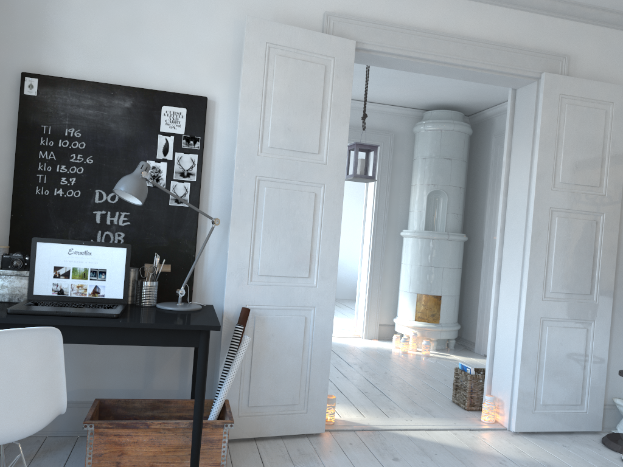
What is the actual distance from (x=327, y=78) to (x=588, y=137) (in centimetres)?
180

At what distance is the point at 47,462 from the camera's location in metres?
2.58

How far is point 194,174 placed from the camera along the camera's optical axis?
118 inches

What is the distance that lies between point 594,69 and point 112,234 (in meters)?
3.27

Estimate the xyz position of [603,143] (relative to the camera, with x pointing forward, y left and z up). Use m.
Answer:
(3.58, -1.94, 0.66)

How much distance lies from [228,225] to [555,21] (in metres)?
2.54

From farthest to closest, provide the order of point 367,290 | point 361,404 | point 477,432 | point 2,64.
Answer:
point 367,290
point 361,404
point 477,432
point 2,64

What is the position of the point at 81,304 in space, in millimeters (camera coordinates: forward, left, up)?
(2512, 1072, -284)

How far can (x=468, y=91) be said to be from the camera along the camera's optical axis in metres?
5.61

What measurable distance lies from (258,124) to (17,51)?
1.31m

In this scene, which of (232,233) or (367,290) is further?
(367,290)

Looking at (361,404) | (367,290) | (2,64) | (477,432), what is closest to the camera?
(2,64)

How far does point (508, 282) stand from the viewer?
145 inches

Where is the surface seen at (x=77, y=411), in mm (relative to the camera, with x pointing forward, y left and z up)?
(2936, 1273, -915)

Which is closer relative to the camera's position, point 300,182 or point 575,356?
point 300,182

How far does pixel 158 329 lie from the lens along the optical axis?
92.0 inches

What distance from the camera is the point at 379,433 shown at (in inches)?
131

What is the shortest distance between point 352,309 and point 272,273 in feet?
20.4

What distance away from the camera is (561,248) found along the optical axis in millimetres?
3525

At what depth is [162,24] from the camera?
299 centimetres

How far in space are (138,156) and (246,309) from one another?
1015 mm

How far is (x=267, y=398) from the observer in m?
3.06

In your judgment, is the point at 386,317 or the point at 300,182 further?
the point at 386,317
